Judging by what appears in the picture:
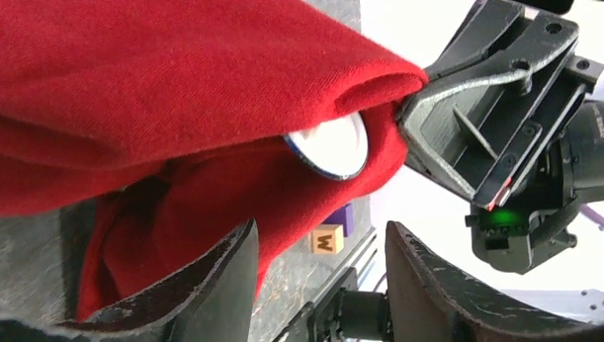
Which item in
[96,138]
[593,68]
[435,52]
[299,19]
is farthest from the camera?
[435,52]

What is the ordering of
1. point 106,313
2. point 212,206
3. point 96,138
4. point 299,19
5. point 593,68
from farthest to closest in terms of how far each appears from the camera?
point 593,68 > point 212,206 > point 299,19 > point 96,138 > point 106,313

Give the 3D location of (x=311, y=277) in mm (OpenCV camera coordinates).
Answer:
(12, 125, 499)

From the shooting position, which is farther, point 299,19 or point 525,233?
point 525,233

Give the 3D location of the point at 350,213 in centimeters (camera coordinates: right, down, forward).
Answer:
(6.4, 5.6, 55.2)

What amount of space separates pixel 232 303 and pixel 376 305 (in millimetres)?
470

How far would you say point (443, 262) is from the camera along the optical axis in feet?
0.339

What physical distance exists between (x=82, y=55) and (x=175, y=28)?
0.029 meters

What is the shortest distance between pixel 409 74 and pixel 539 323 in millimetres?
106

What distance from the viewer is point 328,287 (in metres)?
0.555

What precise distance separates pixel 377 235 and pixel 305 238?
39.8 cm

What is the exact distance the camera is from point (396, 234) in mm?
126

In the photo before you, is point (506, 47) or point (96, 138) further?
point (506, 47)

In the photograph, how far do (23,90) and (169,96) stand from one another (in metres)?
0.034

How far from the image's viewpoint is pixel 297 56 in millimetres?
126

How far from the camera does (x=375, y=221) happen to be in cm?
85.6

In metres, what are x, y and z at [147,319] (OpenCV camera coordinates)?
(-0.025, 0.025, 0.072)

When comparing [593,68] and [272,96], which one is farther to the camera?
[593,68]

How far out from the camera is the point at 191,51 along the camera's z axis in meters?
0.123

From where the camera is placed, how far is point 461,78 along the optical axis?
0.174 m

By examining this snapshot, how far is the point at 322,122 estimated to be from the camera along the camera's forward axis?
130 millimetres

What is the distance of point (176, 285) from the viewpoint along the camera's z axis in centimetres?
9.2

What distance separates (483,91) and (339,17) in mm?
485
